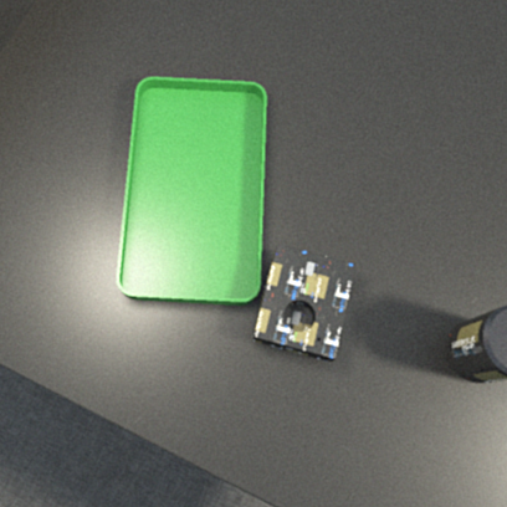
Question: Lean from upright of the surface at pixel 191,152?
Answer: 90°

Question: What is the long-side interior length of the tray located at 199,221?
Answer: 28cm

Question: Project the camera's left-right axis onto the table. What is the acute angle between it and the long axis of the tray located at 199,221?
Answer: 88°

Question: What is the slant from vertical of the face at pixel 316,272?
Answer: 90°

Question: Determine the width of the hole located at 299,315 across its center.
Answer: 4cm

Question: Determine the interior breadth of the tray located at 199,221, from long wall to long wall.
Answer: 16cm

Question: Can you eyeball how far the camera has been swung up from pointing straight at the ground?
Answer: 16°

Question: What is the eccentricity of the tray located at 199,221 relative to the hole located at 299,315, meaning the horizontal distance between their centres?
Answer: 21cm

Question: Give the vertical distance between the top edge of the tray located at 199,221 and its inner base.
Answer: 2cm

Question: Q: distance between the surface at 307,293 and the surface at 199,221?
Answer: 16cm

